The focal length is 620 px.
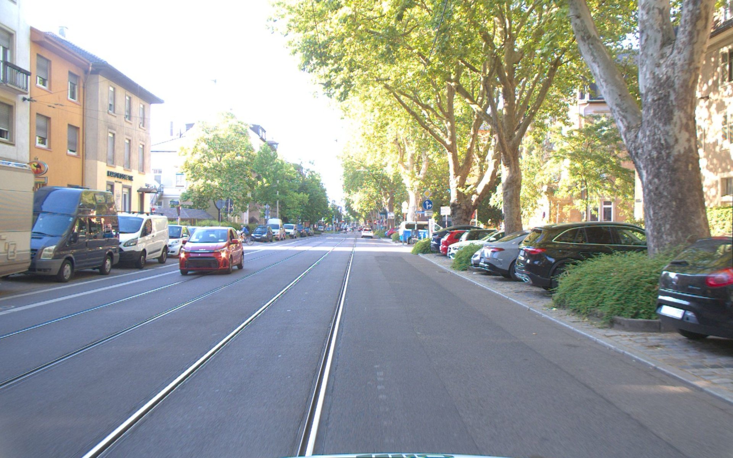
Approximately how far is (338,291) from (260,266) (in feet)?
31.2

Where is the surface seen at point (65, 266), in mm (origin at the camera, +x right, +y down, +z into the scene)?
(-8776, 1127, 17593)

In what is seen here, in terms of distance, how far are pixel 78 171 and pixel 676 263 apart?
33.3 meters

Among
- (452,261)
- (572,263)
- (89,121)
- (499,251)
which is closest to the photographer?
(572,263)

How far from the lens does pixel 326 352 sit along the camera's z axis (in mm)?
7724

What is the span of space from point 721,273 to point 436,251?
28.6 metres

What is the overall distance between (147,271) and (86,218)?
4.22m

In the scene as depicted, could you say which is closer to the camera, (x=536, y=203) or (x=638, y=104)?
(x=638, y=104)

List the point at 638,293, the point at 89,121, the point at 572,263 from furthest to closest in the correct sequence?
the point at 89,121 → the point at 572,263 → the point at 638,293

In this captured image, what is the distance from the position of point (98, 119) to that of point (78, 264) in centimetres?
1924

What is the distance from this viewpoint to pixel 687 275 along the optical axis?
7.78 m

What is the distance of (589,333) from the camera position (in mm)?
9655

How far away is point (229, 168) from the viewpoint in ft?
228

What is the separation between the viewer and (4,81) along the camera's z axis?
26.4 meters

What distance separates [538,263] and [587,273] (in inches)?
93.5

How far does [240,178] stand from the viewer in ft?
228

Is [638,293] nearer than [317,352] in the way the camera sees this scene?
No

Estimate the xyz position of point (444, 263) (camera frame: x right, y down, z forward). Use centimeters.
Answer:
(326, 162, 2772)

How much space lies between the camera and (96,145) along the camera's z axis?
35.2 meters

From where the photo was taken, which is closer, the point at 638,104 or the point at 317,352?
the point at 317,352

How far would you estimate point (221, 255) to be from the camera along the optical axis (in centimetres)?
1983

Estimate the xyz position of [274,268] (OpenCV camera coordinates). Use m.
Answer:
(-3.60, 1.53, 22.57)

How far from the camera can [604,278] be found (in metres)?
10.8
